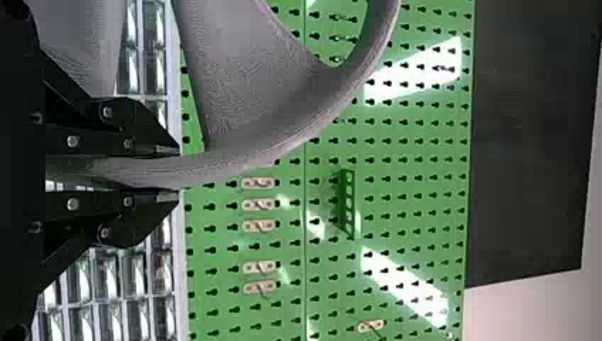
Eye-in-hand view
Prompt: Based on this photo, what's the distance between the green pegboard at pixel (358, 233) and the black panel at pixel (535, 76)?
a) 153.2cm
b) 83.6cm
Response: b

